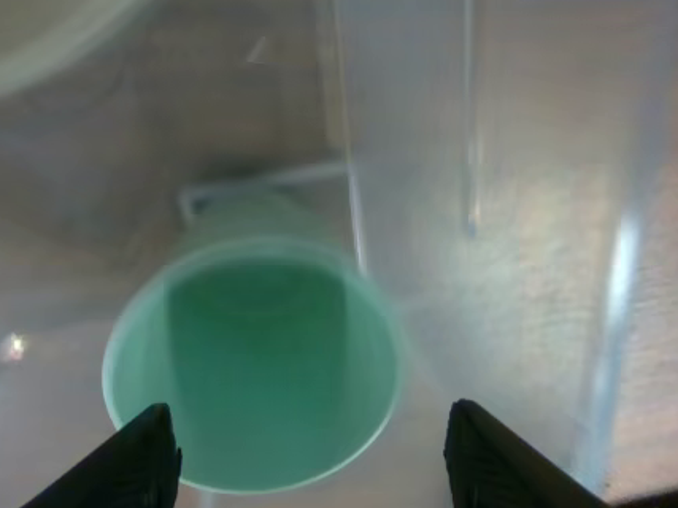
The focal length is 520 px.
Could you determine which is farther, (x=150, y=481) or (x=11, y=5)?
(x=11, y=5)

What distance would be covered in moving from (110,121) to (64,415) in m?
0.14

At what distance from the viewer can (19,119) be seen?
6.96 inches

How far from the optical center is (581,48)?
0.706ft

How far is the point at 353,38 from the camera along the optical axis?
193mm

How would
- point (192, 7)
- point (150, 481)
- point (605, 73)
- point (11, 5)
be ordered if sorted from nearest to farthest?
point (150, 481), point (11, 5), point (192, 7), point (605, 73)

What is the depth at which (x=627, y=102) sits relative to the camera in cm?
23.1

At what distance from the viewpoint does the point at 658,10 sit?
216 millimetres

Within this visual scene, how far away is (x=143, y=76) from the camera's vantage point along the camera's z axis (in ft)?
0.59

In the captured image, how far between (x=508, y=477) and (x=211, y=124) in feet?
0.54

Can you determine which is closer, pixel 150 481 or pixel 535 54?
pixel 150 481

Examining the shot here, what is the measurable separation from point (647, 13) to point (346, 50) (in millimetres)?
128

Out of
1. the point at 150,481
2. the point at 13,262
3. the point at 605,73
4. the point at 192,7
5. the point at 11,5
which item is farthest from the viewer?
the point at 605,73

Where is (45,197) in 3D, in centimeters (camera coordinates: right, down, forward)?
(-11.2, -2.1, 19.0)

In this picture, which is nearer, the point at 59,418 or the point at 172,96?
the point at 172,96

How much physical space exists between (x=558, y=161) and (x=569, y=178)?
0.01 meters

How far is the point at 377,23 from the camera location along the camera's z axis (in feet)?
0.63

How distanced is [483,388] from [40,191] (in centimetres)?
23.5

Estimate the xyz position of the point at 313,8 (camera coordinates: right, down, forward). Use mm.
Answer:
(-9, -89, 185)

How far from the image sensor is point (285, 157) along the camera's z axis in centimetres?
20.6

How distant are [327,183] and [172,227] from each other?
0.07 meters

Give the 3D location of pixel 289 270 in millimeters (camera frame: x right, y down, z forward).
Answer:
(-21, 7, 213)

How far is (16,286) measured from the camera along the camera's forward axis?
0.20m
